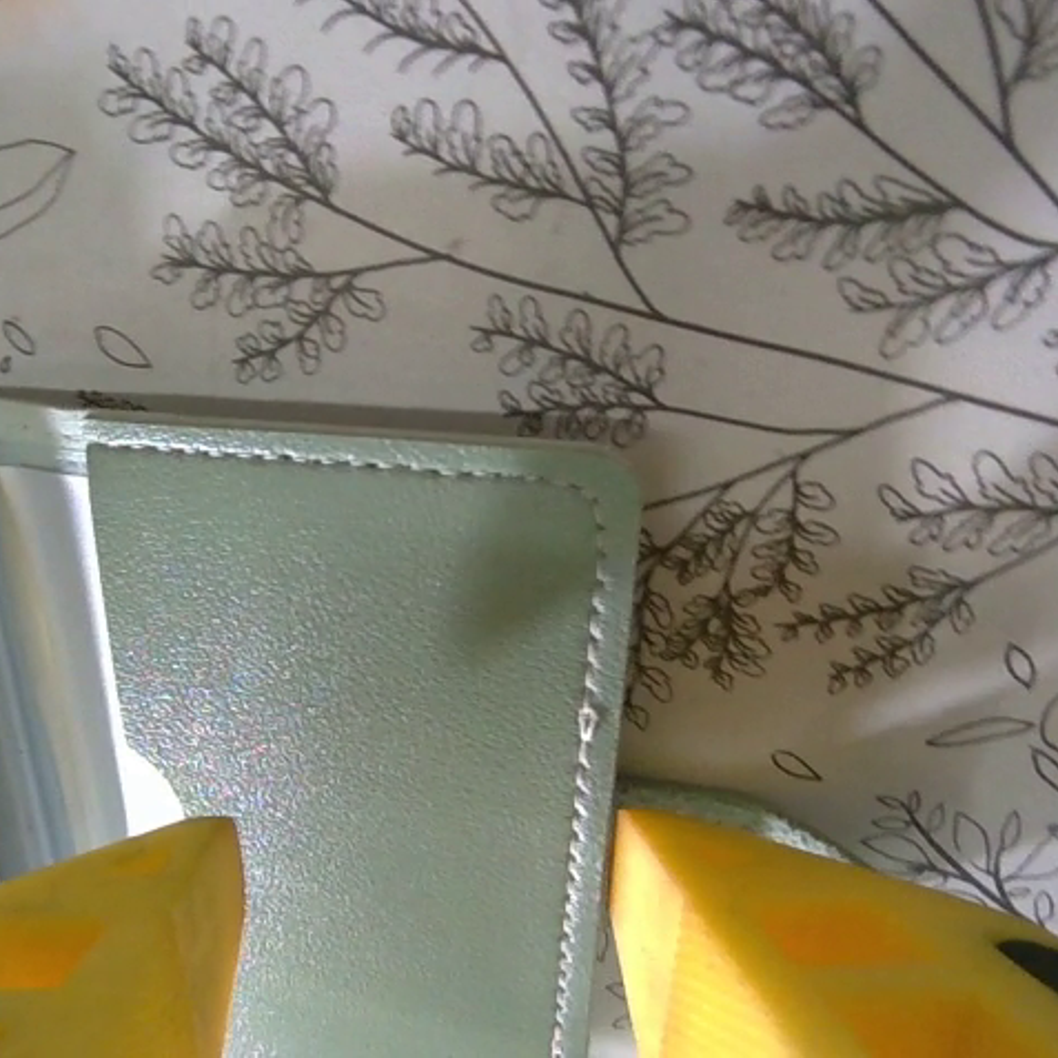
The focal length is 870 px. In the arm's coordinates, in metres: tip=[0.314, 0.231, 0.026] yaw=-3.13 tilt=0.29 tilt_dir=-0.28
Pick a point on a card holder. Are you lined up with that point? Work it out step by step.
Card holder: pixel (369, 626)
Going straight down, the gripper lands at: (447, 801)
Offset right in the picture ≈ -0.009 m
Offset up in the picture ≈ 0.022 m
Picture right, in the arm's axes = (cos(yaw), sin(yaw)) = (cos(-3.13), sin(-3.13)) = (-1.000, -0.012)
Picture up, in the arm's axes = (-sin(yaw), cos(yaw)) = (0.012, -1.000)
Move = offset right × picture right + offset up × picture up = -0.009 × (-1.000, -0.012) + 0.022 × (0.012, -1.000) = (0.009, -0.022) m
New position = tip + move = (0.314, 0.231) + (0.009, -0.022) = (0.323, 0.209) m
Length of the move = √(0.009² + (-0.022)²) = 0.024 m
Lined up (within 0.02 m)? 0.024 ≥ 0.02, so no
